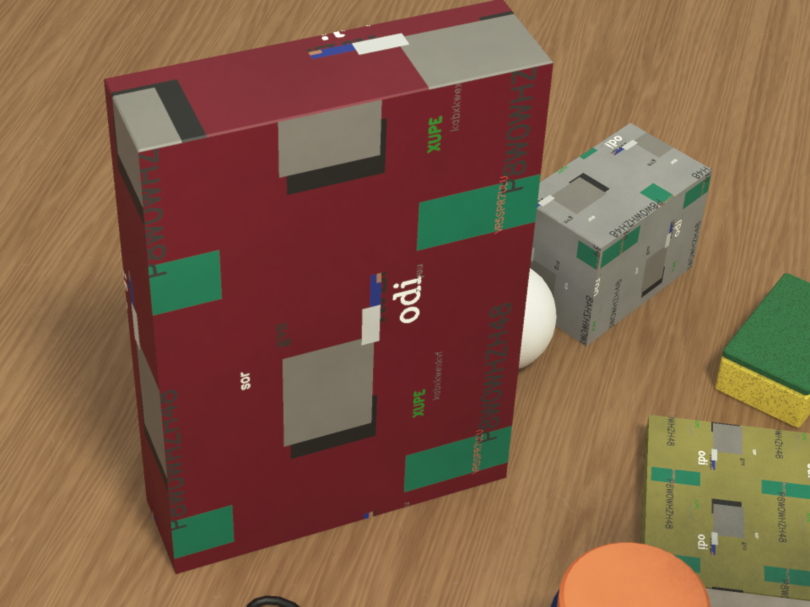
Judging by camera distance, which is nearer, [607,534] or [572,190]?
[607,534]

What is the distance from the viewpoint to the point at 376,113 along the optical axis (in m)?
0.76

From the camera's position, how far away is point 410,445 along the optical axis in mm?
923

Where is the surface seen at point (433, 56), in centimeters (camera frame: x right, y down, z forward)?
(1.3, -11.1, 78.1)

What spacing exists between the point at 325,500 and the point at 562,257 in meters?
0.22

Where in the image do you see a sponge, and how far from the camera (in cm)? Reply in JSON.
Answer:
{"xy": [773, 354], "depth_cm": 100.8}

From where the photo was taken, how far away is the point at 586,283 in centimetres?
102.6

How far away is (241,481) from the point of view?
889mm

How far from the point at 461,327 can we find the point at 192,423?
0.14m

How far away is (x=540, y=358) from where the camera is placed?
104.7cm

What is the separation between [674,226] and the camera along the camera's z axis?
1.06m

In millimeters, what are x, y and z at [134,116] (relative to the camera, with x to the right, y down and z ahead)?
(-115, -80, 741)

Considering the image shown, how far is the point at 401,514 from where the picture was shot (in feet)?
3.13

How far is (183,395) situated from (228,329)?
0.04m

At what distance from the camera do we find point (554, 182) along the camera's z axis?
1.04m

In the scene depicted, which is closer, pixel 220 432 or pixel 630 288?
pixel 220 432

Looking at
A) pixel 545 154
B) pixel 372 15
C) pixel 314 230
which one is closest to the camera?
pixel 314 230

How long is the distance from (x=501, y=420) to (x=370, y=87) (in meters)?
0.25
